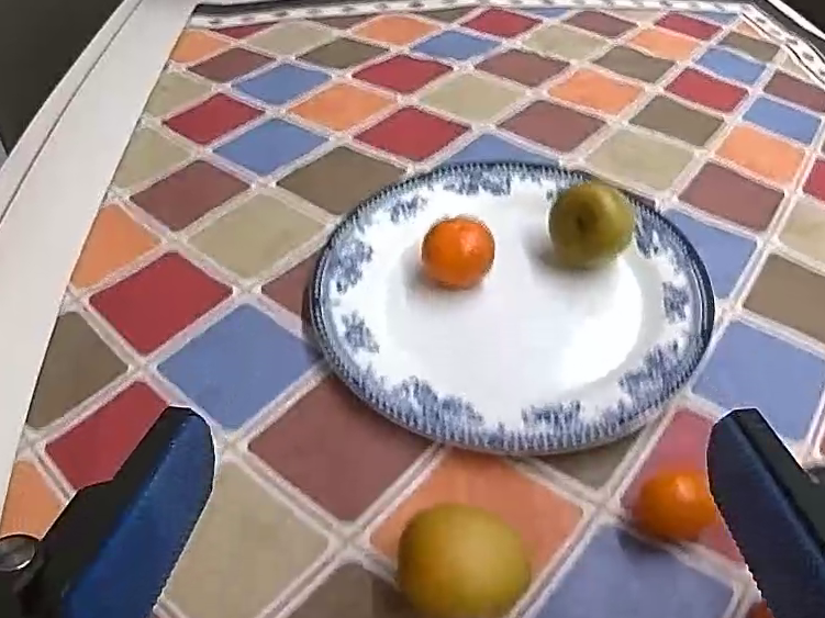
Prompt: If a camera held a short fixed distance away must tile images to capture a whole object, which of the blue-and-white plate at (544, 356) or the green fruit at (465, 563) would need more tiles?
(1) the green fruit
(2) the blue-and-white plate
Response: 2

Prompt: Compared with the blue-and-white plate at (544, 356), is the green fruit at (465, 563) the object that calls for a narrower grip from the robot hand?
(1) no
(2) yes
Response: 2

